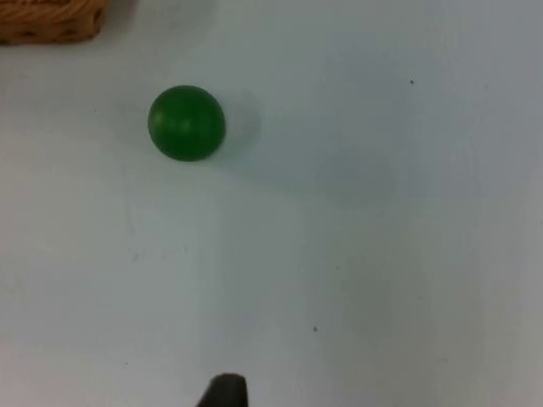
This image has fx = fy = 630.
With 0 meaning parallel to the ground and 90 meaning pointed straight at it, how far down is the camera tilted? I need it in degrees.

71°

